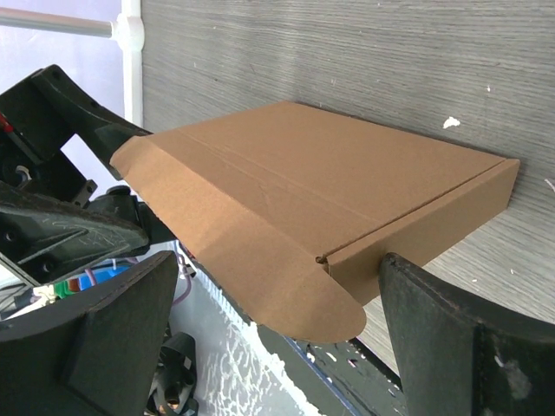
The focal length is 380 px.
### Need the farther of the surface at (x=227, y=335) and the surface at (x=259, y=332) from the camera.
the surface at (x=227, y=335)

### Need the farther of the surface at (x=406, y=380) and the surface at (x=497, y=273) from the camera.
the surface at (x=497, y=273)

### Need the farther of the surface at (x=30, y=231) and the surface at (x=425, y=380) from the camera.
the surface at (x=30, y=231)

